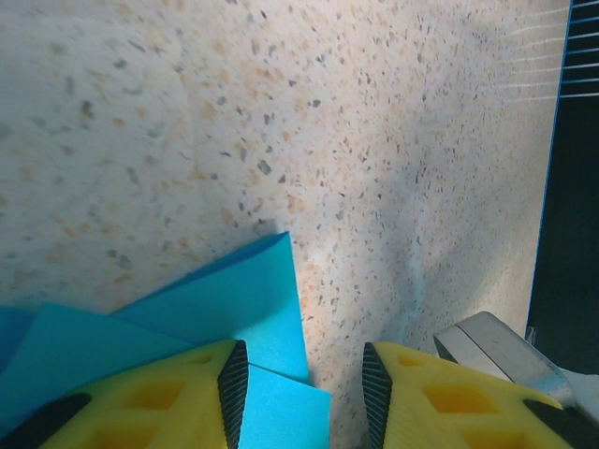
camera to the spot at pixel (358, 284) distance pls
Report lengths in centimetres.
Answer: 14.6 cm.
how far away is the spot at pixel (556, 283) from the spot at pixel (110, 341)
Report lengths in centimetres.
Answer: 65.4 cm.
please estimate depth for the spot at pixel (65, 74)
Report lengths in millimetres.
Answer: 61 mm.
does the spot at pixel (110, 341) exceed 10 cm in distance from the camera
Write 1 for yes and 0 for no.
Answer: 0
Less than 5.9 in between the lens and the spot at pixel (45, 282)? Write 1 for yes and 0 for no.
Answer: 1
